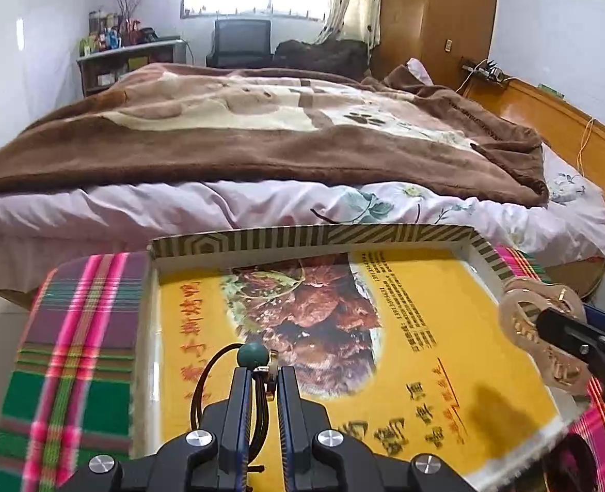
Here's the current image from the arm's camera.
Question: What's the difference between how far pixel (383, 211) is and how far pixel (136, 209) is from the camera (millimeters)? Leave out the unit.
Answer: 85

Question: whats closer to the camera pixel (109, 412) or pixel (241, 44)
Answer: pixel (109, 412)

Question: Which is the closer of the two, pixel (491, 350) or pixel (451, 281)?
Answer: pixel (491, 350)

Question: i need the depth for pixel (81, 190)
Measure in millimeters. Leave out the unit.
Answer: 402

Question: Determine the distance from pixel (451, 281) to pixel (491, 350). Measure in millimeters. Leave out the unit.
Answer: 83

